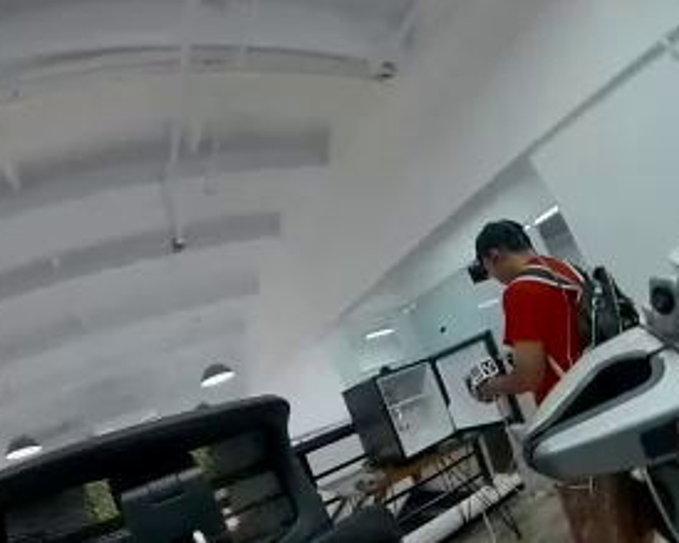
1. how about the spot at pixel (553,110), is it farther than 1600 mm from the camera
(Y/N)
Y
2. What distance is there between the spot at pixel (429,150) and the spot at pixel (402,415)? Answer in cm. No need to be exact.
214 cm
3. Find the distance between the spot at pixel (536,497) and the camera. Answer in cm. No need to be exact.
231 cm
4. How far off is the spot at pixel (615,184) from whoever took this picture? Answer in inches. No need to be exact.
74 in
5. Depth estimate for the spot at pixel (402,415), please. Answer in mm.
1767 mm
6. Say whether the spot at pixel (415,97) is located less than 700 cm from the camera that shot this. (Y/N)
Y
